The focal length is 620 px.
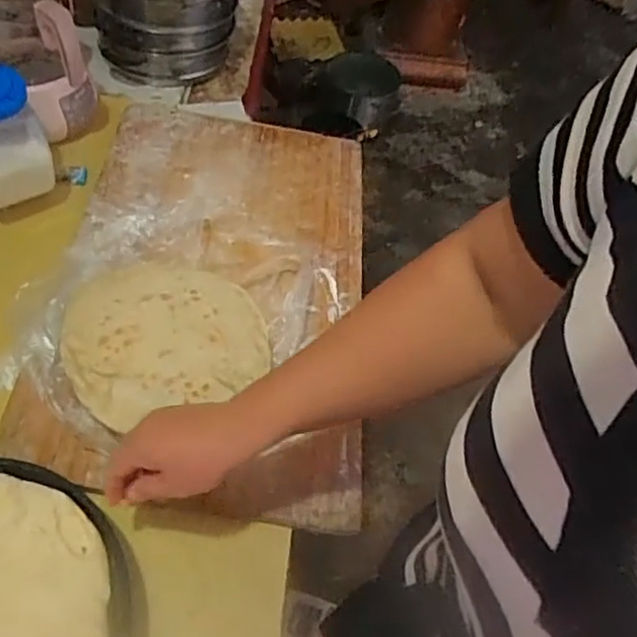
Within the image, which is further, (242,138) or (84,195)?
(242,138)

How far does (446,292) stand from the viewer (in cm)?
46.6

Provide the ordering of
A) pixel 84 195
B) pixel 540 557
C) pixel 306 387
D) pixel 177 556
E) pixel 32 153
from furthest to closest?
pixel 84 195 → pixel 32 153 → pixel 177 556 → pixel 306 387 → pixel 540 557

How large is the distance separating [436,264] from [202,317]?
0.326 metres

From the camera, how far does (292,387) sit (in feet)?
1.629

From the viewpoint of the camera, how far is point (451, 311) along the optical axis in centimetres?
46.9

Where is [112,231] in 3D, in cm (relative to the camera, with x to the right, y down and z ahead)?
(-28.6, -12.1, 81.9)

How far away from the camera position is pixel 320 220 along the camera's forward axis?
0.958 m

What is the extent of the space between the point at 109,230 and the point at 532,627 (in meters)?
0.722

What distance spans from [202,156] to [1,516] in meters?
0.657

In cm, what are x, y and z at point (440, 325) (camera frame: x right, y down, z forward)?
(8.5, 0.4, 47.2)

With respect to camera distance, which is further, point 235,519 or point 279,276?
point 279,276

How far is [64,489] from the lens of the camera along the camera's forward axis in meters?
0.572

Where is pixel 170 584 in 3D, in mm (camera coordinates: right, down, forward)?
(-155, 277, 634)

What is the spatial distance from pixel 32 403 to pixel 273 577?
0.329m

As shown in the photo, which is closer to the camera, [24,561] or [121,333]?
[24,561]

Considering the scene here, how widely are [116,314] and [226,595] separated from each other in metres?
0.323

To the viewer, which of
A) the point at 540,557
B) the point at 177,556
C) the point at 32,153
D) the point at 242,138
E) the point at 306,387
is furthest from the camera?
the point at 242,138

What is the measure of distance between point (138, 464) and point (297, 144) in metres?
0.730

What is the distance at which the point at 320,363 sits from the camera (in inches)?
19.37

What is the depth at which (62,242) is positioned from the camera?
88.2cm

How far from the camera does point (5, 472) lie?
1.873 ft

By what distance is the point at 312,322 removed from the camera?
2.725ft
